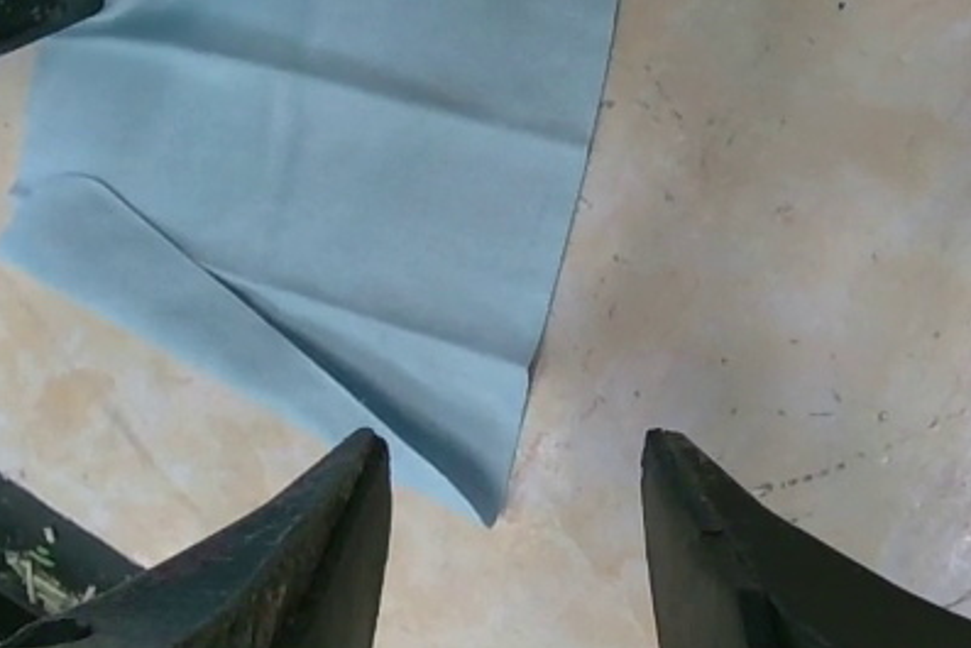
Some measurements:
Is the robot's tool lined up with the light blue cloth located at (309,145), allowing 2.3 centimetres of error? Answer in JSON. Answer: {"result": false}
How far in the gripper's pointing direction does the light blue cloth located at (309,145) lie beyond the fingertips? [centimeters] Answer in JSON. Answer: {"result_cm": 8.4}
